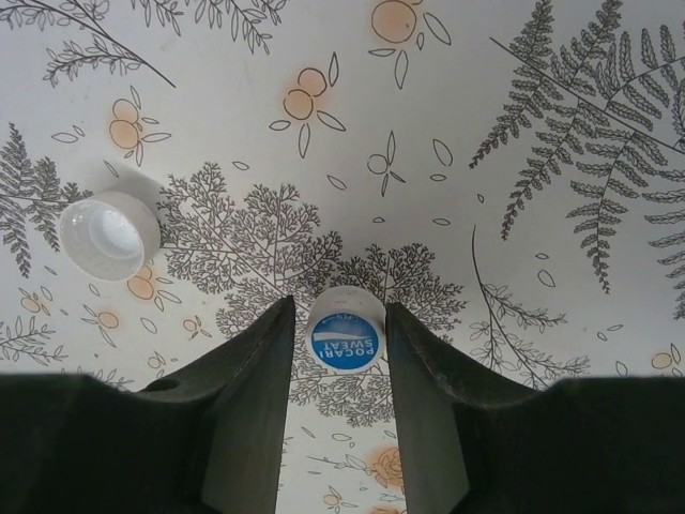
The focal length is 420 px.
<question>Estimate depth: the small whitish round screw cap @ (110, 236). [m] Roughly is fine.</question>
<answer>about 0.16 meters</answer>
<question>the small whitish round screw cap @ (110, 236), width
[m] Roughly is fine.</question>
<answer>about 0.03 meters</answer>
